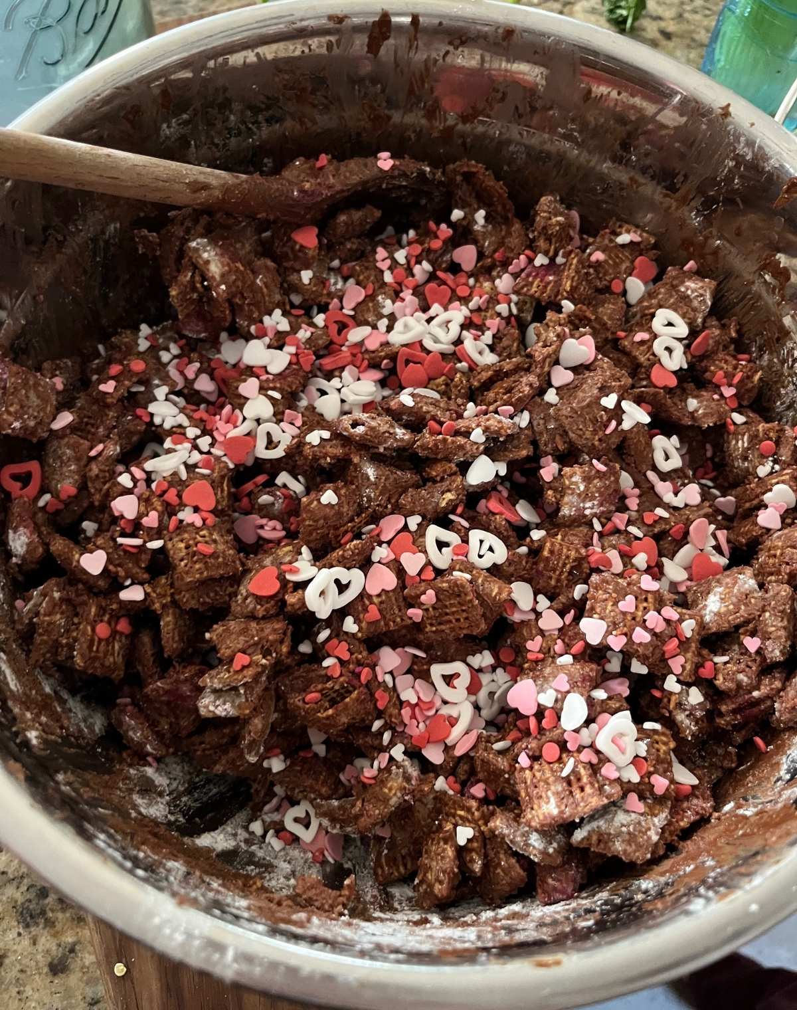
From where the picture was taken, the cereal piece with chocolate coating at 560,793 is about 245 millimeters away.
